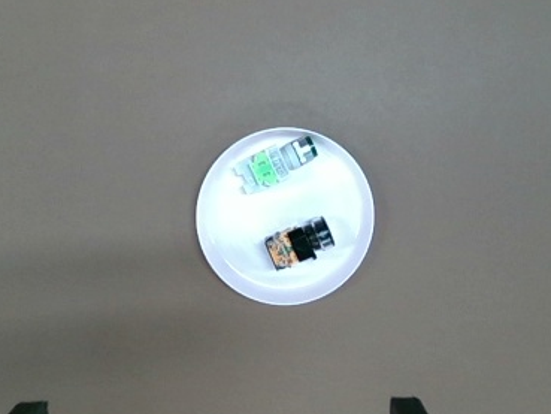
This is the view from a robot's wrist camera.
A string stretched from the pink plate seen at (348,186) to point (151,269) would measure 23 cm.
Between the orange switch seen at (296,241) and point (76,178), the distance is 24 cm.
The range from the camera to point (151,269) is 61 cm.
The orange switch seen at (296,241) has a depth from the camera of 59 cm.
